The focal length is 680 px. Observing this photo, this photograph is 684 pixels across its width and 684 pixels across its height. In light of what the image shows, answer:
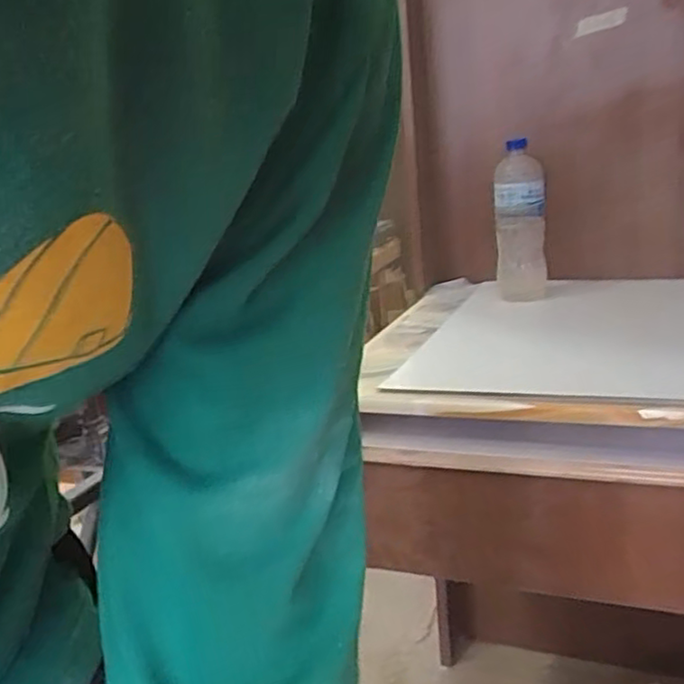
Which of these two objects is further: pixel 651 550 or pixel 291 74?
pixel 651 550

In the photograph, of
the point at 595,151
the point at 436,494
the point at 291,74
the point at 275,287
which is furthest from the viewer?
the point at 595,151

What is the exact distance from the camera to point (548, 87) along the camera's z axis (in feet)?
3.90

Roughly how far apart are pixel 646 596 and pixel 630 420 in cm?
20.9

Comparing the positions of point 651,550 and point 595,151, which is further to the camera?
point 595,151

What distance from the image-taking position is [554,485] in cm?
71.7

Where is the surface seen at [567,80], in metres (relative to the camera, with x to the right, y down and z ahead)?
(0.389, -0.451, 1.176)

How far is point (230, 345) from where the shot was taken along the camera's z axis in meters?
0.24

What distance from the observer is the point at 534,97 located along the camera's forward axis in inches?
47.33

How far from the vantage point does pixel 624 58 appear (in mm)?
1126

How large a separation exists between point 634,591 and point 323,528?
22.46 inches

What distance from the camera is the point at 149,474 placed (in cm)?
26.3

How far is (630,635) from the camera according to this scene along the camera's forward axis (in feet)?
4.50

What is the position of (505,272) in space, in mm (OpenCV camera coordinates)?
(275, -117, 1144)

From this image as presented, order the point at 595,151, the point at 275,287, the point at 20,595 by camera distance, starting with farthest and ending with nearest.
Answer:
1. the point at 595,151
2. the point at 20,595
3. the point at 275,287

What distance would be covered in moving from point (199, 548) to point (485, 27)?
47.18 inches

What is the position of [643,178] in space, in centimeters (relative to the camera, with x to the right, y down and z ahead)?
(49.5, -26.8, 111.6)

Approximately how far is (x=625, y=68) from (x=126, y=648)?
1165 millimetres

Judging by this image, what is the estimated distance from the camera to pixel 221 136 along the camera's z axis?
184 millimetres

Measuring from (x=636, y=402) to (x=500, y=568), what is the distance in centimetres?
22.3

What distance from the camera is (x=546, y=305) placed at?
49.76 inches

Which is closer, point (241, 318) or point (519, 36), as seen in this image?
point (241, 318)

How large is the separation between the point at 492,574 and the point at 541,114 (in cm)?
82.8
